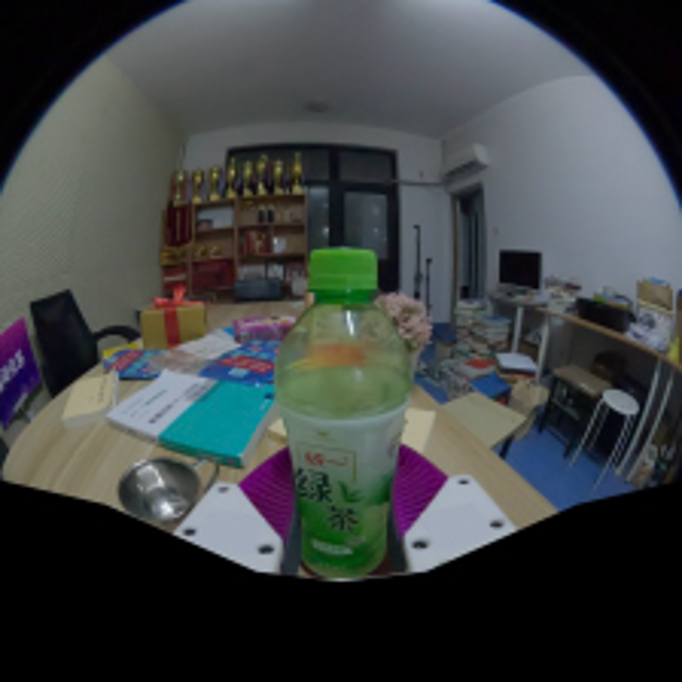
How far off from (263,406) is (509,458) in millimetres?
1621

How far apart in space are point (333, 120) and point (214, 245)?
2.266 meters

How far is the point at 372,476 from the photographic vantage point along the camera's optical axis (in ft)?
0.309

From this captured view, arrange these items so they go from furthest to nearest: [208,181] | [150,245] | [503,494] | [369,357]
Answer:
1. [208,181]
2. [150,245]
3. [503,494]
4. [369,357]

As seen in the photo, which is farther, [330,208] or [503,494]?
[330,208]

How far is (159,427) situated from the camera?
0.280 m

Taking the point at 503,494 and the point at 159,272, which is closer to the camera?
the point at 503,494

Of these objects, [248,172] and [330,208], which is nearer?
[248,172]

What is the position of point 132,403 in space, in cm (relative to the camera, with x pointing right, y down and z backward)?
(-34.1, 10.4, -31.9)

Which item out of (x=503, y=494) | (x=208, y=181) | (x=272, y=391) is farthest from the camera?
(x=208, y=181)

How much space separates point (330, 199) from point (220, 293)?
70.31 inches

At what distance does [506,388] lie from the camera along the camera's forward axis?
1.519m

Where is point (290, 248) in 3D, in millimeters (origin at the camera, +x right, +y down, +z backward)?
(-614, -1080, -2980)

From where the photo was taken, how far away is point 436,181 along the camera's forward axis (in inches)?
126.04

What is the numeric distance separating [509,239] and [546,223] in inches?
22.97

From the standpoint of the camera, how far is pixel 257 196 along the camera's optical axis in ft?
8.413

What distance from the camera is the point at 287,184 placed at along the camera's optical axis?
2.698 meters

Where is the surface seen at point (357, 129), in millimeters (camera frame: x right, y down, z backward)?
(206, -2873, -2773)

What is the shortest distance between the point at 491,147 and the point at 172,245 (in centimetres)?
383.2

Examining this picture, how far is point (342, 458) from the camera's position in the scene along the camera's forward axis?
89 mm

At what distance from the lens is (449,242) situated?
11.545 ft

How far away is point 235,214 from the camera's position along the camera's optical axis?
8.252ft

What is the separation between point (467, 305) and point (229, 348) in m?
2.031
